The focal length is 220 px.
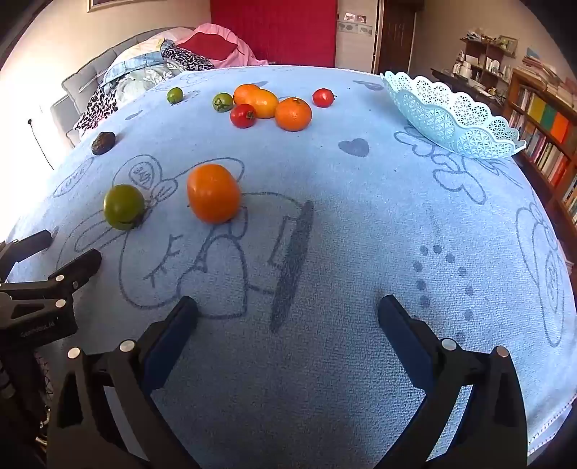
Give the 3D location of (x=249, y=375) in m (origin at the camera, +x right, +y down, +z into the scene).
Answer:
(-0.017, 0.066, 0.090)

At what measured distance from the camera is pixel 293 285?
0.388ft

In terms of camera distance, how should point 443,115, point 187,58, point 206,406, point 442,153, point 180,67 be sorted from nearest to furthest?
point 206,406, point 443,115, point 442,153, point 180,67, point 187,58

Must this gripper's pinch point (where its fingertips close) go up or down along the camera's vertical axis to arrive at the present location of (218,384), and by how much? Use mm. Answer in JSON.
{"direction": "down", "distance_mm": 35}

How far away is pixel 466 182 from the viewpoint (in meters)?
0.162

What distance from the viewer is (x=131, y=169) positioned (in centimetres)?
18.6

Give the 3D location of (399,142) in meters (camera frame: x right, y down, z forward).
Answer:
(0.124, -0.103, 0.203)

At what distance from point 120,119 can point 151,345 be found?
437 millimetres

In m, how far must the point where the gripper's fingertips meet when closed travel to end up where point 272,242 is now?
0.034

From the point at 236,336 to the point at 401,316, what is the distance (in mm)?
79

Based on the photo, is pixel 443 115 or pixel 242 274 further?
pixel 443 115

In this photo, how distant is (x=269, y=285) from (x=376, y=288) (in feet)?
0.196

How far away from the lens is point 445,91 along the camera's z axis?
235 mm

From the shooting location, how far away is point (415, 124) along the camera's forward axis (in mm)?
198

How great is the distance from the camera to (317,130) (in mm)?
213

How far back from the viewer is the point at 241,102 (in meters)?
0.242

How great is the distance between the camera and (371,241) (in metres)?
0.133

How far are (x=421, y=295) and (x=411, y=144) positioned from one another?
17.5 cm

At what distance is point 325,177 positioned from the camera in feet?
0.551

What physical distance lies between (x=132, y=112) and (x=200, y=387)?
45.5 centimetres

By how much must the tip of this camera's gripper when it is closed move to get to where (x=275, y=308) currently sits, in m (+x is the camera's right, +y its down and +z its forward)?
(-0.006, 0.000, -0.018)

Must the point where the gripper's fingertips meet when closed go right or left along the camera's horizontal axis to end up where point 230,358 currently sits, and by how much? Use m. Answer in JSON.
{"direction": "left", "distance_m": 0.028}

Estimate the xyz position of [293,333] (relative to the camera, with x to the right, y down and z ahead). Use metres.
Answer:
(0.004, 0.048, 0.103)

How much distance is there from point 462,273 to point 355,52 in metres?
3.480

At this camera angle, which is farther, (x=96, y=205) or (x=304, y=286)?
(x=96, y=205)

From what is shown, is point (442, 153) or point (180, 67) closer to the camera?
point (442, 153)

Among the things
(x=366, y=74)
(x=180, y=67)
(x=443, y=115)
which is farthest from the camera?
(x=180, y=67)
